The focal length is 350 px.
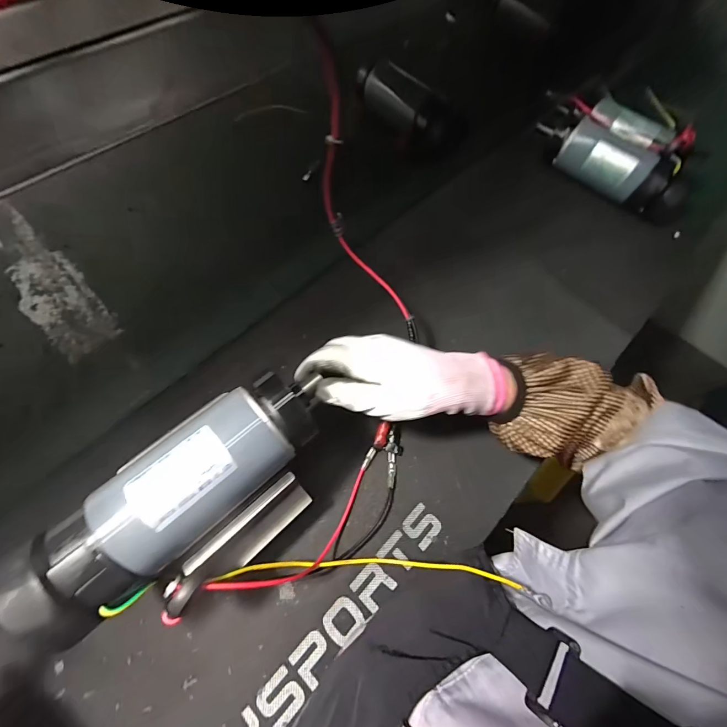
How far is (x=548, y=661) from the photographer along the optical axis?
0.19 metres

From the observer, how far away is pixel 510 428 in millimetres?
314

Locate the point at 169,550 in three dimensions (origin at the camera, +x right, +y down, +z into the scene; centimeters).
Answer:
(-13.0, 12.5, 23.3)

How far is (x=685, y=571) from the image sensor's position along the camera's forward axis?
0.564ft

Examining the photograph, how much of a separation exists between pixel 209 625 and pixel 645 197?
0.78 m

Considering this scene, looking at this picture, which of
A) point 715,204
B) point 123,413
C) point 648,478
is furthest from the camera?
point 715,204

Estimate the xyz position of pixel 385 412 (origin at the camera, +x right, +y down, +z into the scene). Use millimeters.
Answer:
(18, 40, 284)

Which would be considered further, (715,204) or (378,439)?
(715,204)

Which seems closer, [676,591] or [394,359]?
[676,591]

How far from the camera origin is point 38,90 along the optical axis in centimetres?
16.6

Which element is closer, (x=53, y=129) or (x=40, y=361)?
(x=53, y=129)

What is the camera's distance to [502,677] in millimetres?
198

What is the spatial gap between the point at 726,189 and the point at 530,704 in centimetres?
98.9

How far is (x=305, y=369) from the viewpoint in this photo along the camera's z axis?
299 millimetres

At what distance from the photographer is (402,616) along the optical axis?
0.877ft

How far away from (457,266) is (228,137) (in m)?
0.42

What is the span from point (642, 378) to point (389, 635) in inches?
12.37

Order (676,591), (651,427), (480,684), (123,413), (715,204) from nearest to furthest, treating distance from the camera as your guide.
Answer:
(676,591)
(480,684)
(651,427)
(123,413)
(715,204)

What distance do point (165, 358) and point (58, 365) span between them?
0.383 feet

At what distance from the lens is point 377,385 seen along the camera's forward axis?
28.7 cm

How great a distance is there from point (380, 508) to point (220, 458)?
180 mm

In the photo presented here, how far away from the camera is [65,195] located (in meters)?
0.49

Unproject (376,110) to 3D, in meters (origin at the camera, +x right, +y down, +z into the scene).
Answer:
(0.022, -0.427, 0.589)
